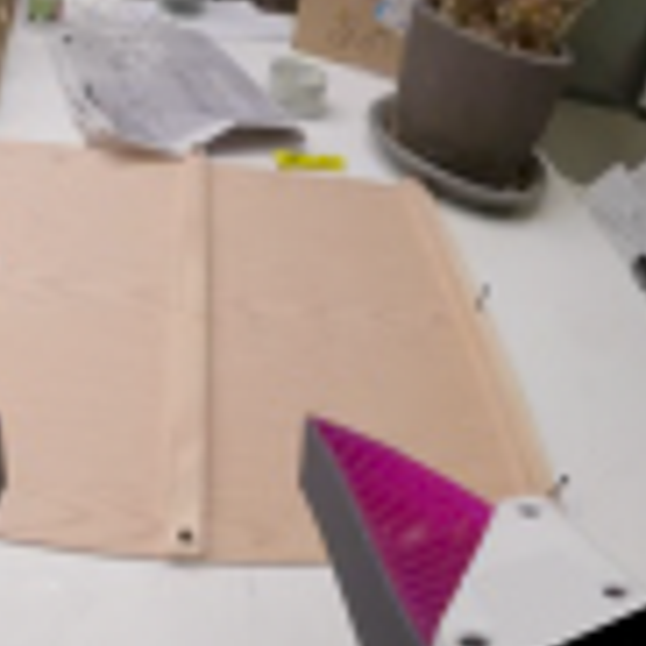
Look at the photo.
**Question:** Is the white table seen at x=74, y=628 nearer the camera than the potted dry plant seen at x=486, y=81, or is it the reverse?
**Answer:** the white table

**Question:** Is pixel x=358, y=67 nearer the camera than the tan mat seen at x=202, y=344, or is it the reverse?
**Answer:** the tan mat seen at x=202, y=344

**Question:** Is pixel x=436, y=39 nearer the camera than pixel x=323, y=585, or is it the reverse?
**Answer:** pixel x=323, y=585

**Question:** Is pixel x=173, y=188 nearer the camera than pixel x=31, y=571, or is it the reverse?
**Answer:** pixel x=31, y=571

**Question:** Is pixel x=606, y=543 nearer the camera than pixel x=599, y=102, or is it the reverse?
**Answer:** pixel x=606, y=543

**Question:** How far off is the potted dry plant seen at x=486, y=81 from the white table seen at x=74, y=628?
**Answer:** 663 millimeters

